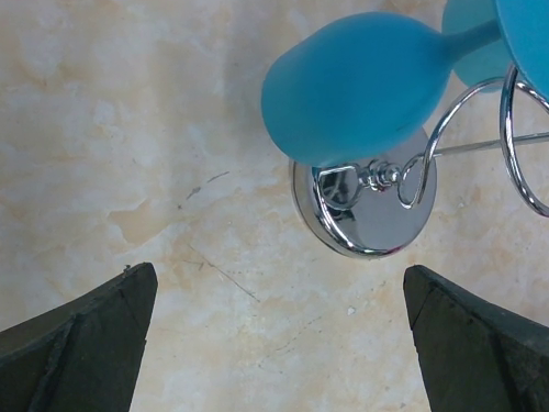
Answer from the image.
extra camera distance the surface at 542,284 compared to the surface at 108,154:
20.7 cm.
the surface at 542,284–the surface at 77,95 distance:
52.9 cm.
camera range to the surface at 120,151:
30.0 cm.
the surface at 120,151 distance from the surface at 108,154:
0.8 cm.
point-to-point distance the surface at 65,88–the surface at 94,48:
3.4 cm.
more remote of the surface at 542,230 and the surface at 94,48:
The surface at 542,230.
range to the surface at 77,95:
28.9 cm.
